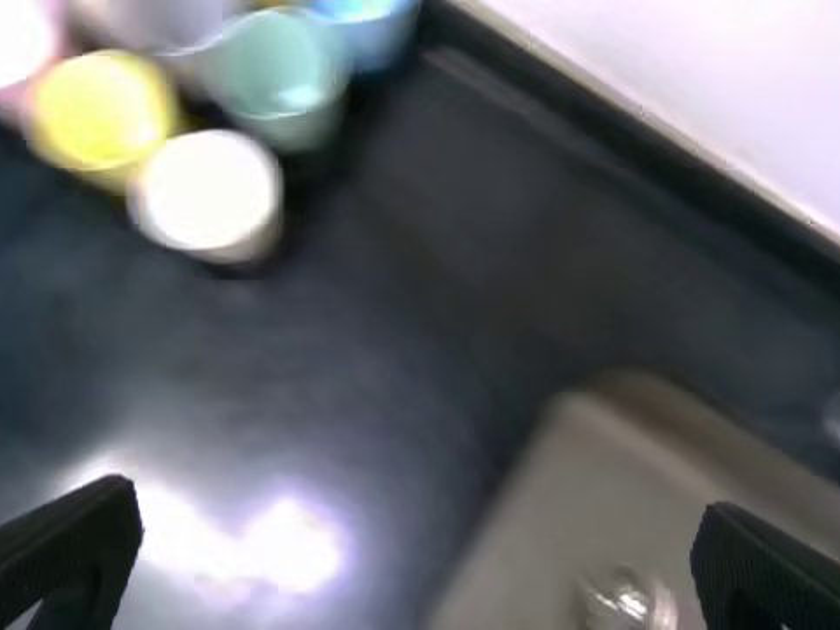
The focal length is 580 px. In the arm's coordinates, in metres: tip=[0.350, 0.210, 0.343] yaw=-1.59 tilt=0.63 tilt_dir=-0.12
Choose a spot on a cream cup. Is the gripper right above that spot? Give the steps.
Cream cup: pixel (212, 195)
Spot straight below the gripper: (382, 426)
Offset right in the image ≈ -0.112 m
Offset up in the image ≈ 0.141 m
Image right, in the arm's axes = (cos(yaw), sin(yaw)) = (cos(-1.59), sin(-1.59)) = (-0.019, -1.000)
Image up, in the arm's axes = (-sin(yaw), cos(yaw)) = (1.000, -0.019)
Move = offset right × image right + offset up × image up = -0.112 × (-0.019, -1.000) + 0.141 × (1.000, -0.019) = (0.143, 0.109) m
Goal = tip + move = (0.350, 0.210) + (0.143, 0.109) = (0.493, 0.319) m
Length of the move = √(0.143² + 0.109²) = 0.180 m
Lined up (within 0.02 m)? 0.180 ≥ 0.02, so no
